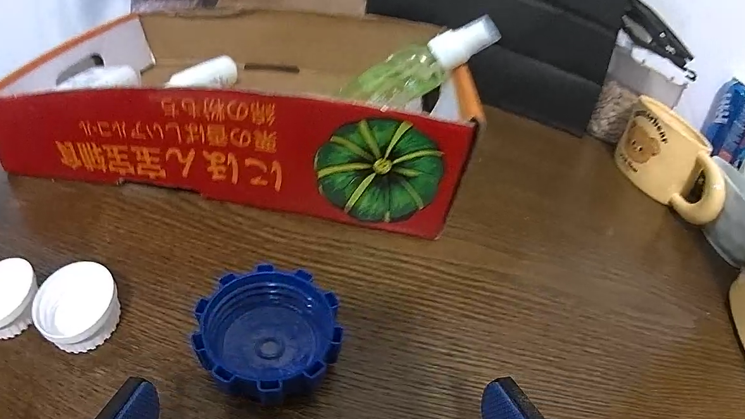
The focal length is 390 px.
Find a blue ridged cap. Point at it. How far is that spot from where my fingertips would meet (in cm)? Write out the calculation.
Where the fingertips would meet: at (324, 372), depth ≈ 12.9 cm
Blue ridged cap: at (268, 337), depth ≈ 14.6 cm
Ahead = object depth − fingertip depth = 14.6 − 12.9 = 1.7 cm
Right of the fingertips ≈ -2.1 cm
Down from the fingertips ≈ -0.9 cm
Total distance = √(ahead² + right² + down²) = √(1.7² + (-2.1)² + (-0.9)²) = 2.8 cm
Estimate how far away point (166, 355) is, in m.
0.142
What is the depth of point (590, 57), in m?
0.270
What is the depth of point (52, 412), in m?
0.118
